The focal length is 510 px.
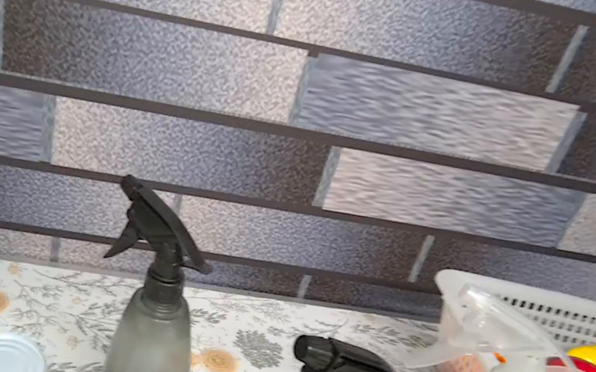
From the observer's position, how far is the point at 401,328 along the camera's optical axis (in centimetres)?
74.2

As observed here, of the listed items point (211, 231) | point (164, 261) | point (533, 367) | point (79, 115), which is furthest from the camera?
point (211, 231)

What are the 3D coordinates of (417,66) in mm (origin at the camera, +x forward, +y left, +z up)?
(691, -126, 126)

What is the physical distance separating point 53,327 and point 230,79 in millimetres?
335

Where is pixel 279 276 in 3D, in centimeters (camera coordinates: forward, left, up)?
(74.7, 3.0, -12.2)

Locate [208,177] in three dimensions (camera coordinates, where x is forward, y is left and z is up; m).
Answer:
(0.661, 0.115, 0.010)

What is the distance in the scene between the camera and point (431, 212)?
77.8 centimetres

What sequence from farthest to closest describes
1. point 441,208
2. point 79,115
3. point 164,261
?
point 441,208 > point 79,115 > point 164,261

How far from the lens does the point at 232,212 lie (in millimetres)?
690

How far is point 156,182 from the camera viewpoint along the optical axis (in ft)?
2.10

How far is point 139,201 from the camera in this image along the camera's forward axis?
363mm

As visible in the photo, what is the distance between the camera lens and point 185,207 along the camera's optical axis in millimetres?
665

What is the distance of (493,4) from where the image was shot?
691 millimetres

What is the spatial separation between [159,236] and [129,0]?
307 mm

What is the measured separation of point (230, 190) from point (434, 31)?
0.28 metres

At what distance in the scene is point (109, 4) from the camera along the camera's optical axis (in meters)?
0.55

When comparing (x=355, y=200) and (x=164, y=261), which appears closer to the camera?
(x=164, y=261)

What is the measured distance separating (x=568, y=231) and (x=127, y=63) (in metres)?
0.64

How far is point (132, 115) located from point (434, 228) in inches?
17.17

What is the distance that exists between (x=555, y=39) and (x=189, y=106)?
16.79 inches

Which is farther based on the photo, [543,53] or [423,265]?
[423,265]

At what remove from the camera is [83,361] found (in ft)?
1.55
